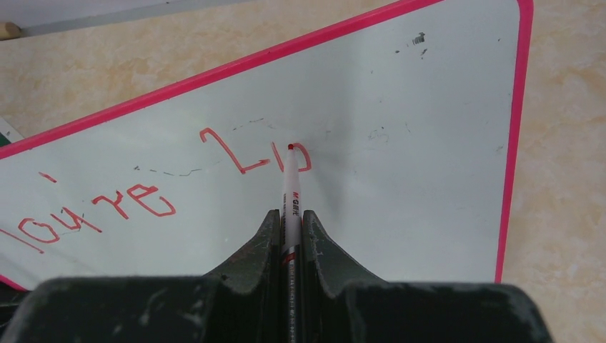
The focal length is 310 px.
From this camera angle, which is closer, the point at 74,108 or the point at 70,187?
the point at 70,187

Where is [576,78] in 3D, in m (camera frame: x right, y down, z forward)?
(0.302, -0.106, 0.338)

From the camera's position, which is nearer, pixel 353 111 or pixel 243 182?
pixel 353 111

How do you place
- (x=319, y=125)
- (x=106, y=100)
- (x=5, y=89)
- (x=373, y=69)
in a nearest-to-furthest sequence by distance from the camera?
(x=373, y=69)
(x=319, y=125)
(x=106, y=100)
(x=5, y=89)

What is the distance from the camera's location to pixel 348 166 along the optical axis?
201 mm

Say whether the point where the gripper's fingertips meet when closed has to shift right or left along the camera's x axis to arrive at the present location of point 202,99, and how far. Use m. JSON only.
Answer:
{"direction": "left", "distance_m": 0.052}

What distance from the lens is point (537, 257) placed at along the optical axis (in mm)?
324

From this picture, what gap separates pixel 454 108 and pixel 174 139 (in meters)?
0.166

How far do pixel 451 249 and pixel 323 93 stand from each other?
7.30 inches

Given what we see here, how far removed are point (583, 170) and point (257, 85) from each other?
362 mm

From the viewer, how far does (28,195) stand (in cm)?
21.0

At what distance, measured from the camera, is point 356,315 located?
31 mm

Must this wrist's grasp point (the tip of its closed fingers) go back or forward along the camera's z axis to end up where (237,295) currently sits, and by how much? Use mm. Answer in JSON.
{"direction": "back", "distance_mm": 110}

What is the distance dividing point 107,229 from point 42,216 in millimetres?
44

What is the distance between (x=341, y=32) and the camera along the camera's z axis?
0.490ft

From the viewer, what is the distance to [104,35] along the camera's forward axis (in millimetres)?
492

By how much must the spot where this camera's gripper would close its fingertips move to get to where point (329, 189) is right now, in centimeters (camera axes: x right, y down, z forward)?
(2.2, -1.0, 6.4)

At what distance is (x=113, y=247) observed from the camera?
246 mm

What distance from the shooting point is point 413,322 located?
1.20 inches

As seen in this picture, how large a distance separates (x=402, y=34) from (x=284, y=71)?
6.1 centimetres

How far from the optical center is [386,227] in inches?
9.60

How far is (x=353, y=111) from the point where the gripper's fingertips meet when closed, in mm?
70

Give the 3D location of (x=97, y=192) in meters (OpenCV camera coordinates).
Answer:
(-0.141, 0.013, 0.210)

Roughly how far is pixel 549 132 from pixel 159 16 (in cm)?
55.2

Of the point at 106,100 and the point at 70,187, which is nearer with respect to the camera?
the point at 70,187

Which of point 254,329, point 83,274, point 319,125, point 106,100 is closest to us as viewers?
point 254,329

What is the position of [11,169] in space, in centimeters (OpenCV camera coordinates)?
(-18.8, -0.3, 19.7)
